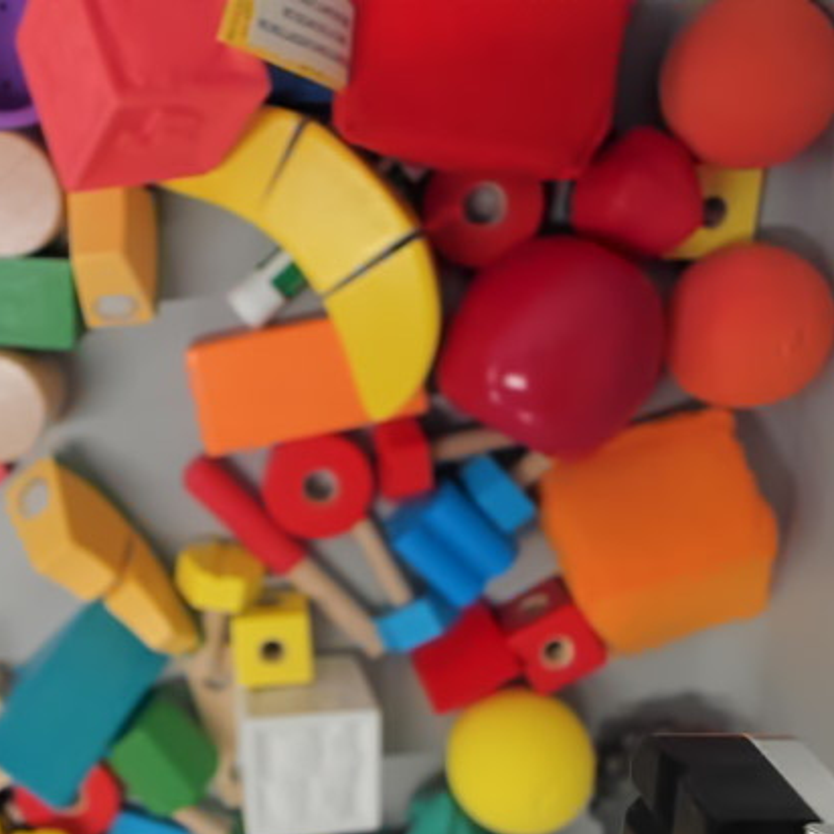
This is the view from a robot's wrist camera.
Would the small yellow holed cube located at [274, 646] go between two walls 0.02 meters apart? no
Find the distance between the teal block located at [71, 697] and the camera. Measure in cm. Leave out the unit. 43.4
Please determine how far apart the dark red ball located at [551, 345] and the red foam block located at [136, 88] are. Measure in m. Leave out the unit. 0.161
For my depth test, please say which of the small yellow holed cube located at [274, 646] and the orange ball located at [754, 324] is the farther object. small yellow holed cube
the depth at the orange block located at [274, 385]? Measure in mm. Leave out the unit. 406
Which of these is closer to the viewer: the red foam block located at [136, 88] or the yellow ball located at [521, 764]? red foam block
